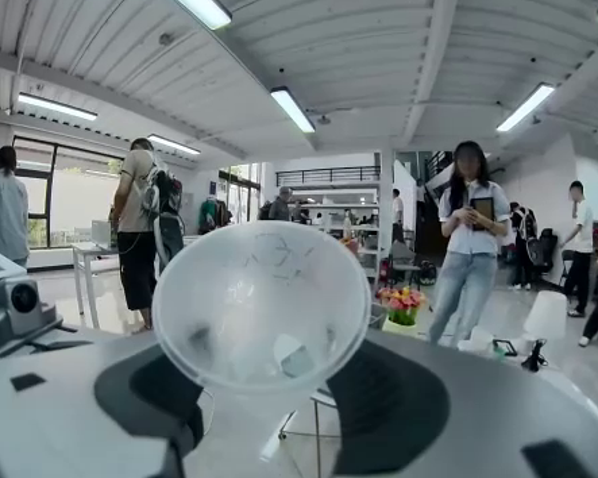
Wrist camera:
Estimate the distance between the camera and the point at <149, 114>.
around 2.38 meters
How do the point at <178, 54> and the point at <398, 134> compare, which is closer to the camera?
the point at <178, 54>
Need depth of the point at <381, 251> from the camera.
around 3.68 meters
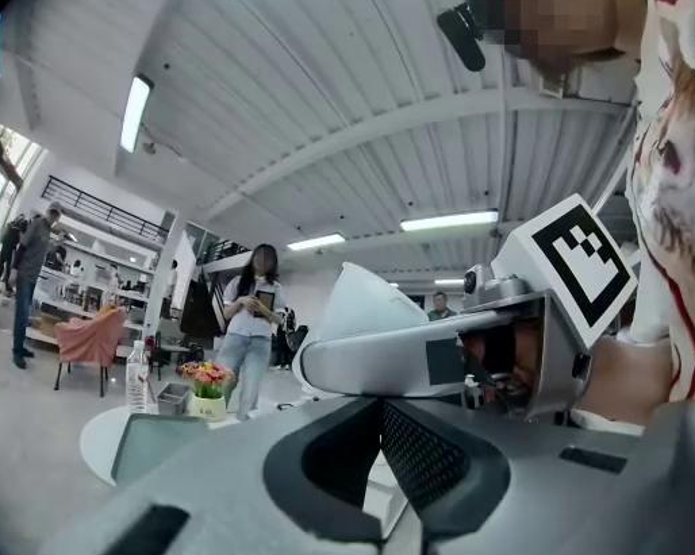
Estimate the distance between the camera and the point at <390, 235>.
around 3.67 meters
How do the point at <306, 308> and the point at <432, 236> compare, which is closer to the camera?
the point at <432, 236>
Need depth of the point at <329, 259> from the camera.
around 5.14 meters
